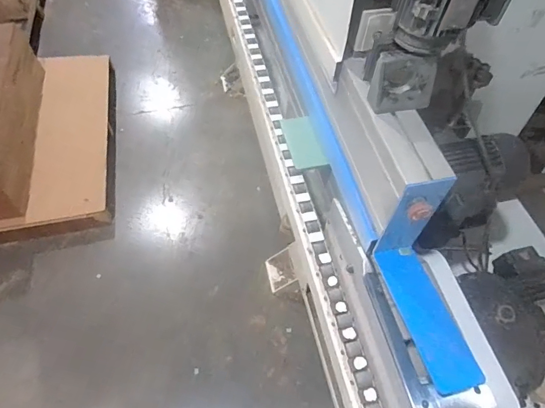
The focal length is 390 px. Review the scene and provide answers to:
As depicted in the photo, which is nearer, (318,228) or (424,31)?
(424,31)

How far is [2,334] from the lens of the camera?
1580 mm

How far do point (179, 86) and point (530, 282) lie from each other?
83.68 inches

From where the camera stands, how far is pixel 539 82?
873 mm

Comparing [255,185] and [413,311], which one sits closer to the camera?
[413,311]

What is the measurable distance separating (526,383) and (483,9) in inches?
26.43

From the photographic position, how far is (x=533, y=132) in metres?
1.93

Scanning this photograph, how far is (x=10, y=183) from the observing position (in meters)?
1.63

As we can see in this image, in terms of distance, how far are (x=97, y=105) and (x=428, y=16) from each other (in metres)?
1.99

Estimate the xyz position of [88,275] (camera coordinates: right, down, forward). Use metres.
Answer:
(-0.796, 0.310, 1.711)

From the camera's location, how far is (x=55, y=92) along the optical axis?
215.0 centimetres

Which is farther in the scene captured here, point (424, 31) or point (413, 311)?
point (413, 311)

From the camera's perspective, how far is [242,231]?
1845 millimetres

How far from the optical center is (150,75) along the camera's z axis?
8.403 ft

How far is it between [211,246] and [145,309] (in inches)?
15.08

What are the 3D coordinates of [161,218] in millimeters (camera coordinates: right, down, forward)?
(-527, 71, 1883)

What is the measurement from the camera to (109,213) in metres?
1.85

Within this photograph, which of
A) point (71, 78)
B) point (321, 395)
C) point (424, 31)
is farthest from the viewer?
point (71, 78)

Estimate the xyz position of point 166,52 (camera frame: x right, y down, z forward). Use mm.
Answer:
(-709, -1017, 2637)

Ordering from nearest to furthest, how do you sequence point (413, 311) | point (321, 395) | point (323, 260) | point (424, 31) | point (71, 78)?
point (424, 31) → point (413, 311) → point (323, 260) → point (321, 395) → point (71, 78)

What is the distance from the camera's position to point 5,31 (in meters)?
1.87

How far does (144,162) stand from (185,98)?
1.723ft

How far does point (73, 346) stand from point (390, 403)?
1289mm
